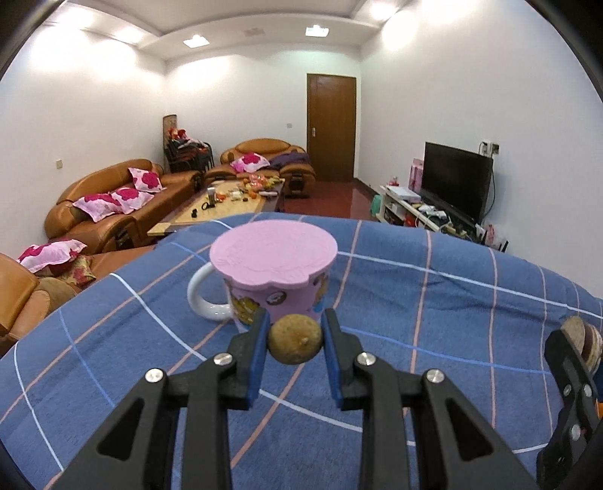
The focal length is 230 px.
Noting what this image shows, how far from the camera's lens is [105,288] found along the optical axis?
201 millimetres

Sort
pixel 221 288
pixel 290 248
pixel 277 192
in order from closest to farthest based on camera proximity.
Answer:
pixel 290 248 → pixel 221 288 → pixel 277 192

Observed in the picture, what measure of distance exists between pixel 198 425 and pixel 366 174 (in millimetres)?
4091

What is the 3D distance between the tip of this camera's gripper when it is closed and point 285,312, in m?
0.036

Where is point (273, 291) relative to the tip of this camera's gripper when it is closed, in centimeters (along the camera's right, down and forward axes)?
(-1.4, -1.2, 2.2)

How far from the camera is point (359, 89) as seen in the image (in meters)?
3.279

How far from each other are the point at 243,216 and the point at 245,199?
1.342 meters

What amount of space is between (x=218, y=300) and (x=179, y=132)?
4193 millimetres

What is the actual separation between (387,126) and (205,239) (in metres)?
3.221

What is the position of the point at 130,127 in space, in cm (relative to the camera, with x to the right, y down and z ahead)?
(-250.3, -199.3, 243.7)

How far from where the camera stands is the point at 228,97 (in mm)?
3259

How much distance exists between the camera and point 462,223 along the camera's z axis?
1227 mm

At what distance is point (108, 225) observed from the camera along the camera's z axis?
1310 mm

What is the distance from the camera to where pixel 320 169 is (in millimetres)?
4052

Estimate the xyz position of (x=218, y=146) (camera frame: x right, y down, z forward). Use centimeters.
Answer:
(-137.7, -201.5, 368.3)

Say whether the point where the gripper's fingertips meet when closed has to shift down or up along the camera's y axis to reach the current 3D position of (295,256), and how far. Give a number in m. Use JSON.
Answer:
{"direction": "up", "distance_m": 0.036}

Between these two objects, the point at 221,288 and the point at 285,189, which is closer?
the point at 221,288

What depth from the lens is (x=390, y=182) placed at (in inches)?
84.54

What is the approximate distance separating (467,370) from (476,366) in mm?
14

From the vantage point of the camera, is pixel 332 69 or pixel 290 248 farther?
pixel 332 69

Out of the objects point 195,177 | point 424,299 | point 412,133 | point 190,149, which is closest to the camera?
point 424,299

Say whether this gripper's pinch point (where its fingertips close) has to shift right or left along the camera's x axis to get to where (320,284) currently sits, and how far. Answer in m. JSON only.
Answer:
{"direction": "right", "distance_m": 0.019}

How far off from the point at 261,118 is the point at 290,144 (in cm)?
77.4

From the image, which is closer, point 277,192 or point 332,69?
point 277,192

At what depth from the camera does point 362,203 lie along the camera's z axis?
313.8 cm

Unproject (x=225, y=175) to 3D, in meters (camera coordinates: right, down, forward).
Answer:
(-0.953, -1.126, 2.943)

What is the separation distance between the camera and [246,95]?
3.282 meters
